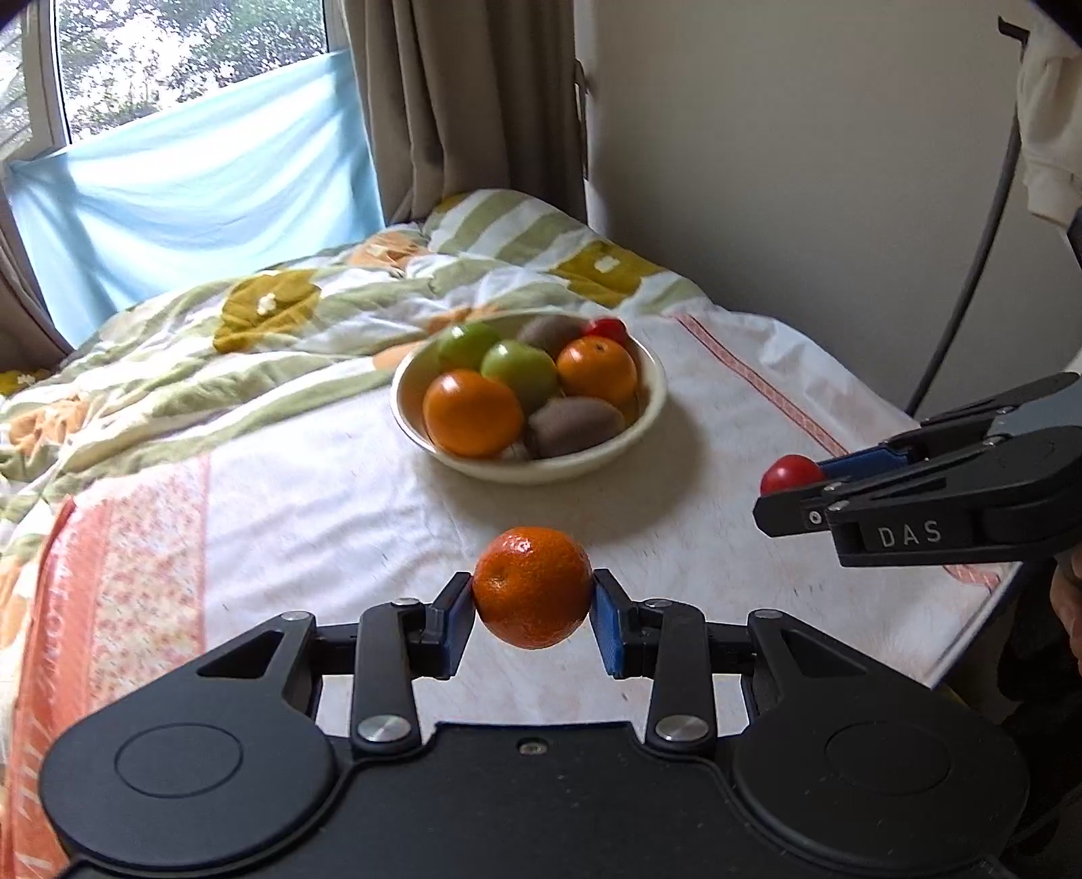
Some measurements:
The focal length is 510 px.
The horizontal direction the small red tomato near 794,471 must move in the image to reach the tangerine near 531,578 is left.
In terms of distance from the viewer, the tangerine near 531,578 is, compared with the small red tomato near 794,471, closer.
